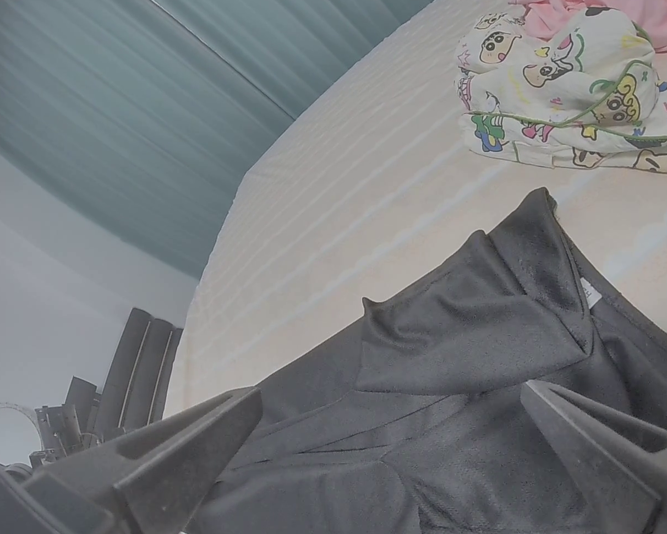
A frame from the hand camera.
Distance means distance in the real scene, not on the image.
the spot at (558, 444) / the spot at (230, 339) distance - 0.539 m
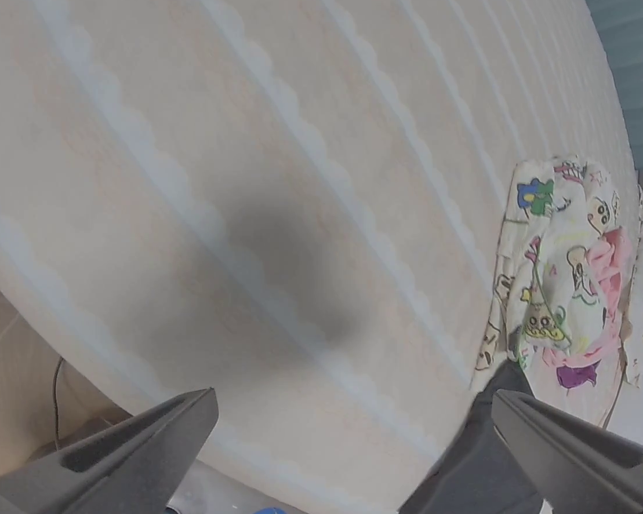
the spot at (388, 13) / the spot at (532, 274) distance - 0.263 m
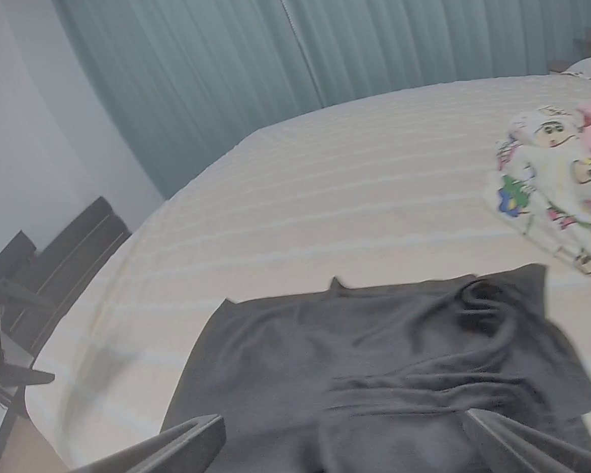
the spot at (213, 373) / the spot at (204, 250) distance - 0.261 m
